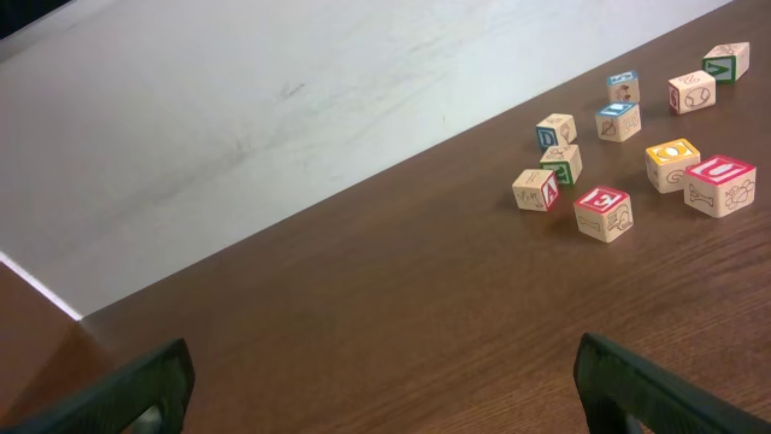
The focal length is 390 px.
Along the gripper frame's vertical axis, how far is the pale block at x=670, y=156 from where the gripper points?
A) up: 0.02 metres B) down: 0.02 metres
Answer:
B
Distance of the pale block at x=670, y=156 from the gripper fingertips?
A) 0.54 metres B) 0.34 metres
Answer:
B
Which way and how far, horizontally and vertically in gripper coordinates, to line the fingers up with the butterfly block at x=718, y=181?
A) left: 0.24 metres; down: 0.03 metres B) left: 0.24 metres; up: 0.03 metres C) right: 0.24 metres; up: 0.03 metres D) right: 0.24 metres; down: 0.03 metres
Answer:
D
